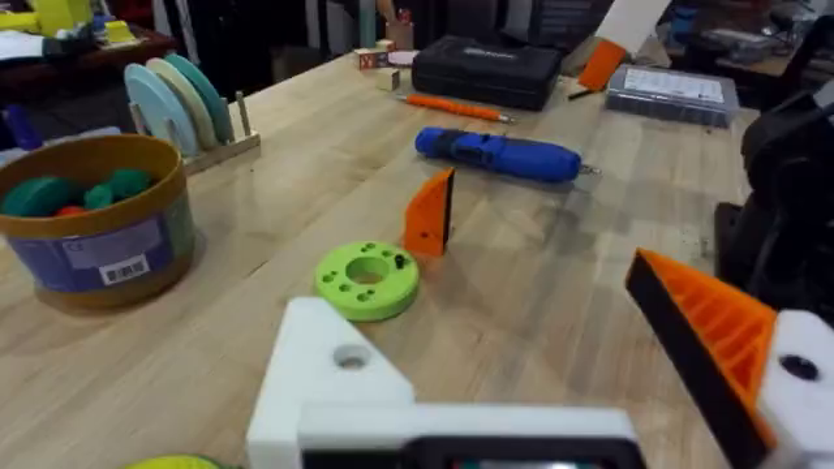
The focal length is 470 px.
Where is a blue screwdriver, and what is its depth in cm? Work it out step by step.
Position in the image: (525, 158)
Endpoints: (415, 142), (597, 169)
Apparent size = √((597 − 415)² + (169 − 142)²) = 184 px
Actual size ≈ 23.8 cm
Depth = focal length × actual size ÷ apparent size = 470 × 23.8 ÷ 184 = 60.8 cm
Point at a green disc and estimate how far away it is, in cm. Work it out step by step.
Position in the image: (369, 271)
Endpoints: (316, 281), (417, 281)
Apparent size = 417 − 316 = 101 px
Actual size ≈ 8.6 cm
Depth = focal length × actual size ÷ apparent size = 470 × 8.6 ÷ 101 = 40.0 cm
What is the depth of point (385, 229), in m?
0.50
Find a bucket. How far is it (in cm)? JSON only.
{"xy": [106, 255], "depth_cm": 35.5}
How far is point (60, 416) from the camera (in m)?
0.32
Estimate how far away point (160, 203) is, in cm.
36.6
